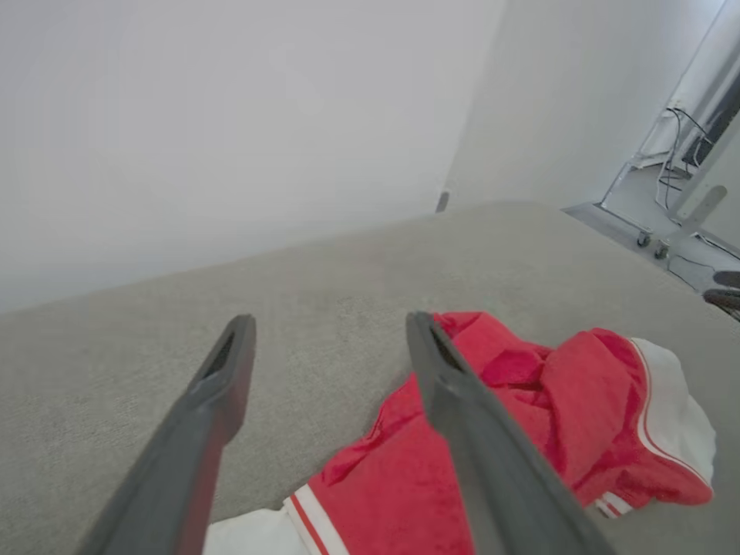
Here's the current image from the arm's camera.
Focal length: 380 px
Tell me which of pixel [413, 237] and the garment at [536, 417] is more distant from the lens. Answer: The more distant is pixel [413, 237].
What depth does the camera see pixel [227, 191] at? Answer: 51.4 centimeters.
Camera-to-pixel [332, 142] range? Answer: 56.7 centimeters from the camera.
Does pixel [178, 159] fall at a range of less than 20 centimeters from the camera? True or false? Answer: False
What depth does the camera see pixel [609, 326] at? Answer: Its depth is about 43.9 centimeters.
